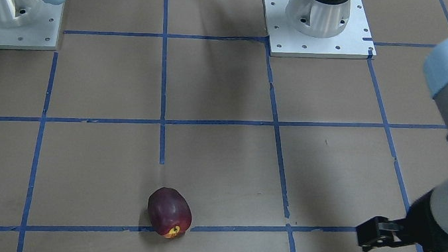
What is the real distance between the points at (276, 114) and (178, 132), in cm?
21.4
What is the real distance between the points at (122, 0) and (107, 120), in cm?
35.8
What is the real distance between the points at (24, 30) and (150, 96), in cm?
34.3
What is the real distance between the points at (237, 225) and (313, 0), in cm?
54.2
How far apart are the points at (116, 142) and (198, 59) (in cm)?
28.4
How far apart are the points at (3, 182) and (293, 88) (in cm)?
63.8
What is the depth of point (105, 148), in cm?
93.7
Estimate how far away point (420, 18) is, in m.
1.159
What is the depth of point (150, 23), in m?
1.103
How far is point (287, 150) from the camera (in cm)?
95.0
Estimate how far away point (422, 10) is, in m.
1.176
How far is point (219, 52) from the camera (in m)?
1.076
